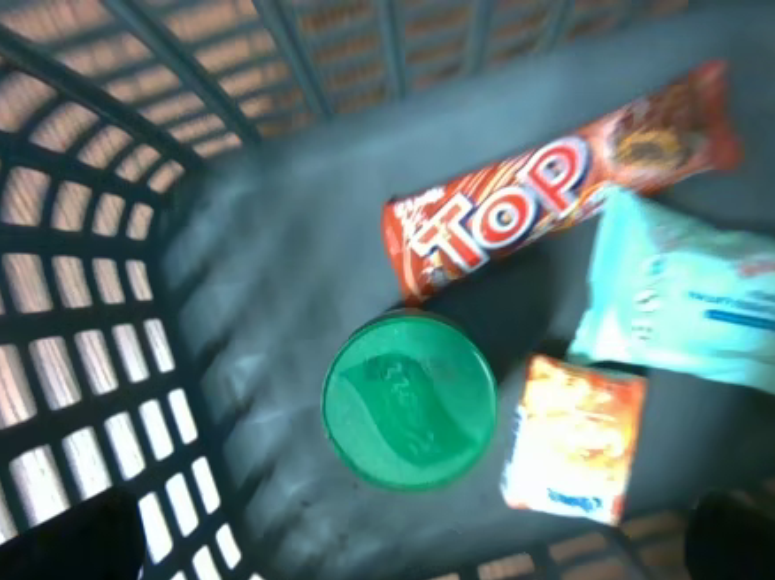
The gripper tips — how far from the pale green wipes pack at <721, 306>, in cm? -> ~22.7 centimetres
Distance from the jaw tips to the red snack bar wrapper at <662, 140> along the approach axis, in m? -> ~0.210 metres
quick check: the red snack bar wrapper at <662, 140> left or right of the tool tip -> right
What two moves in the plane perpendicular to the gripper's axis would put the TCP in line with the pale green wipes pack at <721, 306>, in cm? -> right: 14.5 centimetres and down: 4.0 centimetres
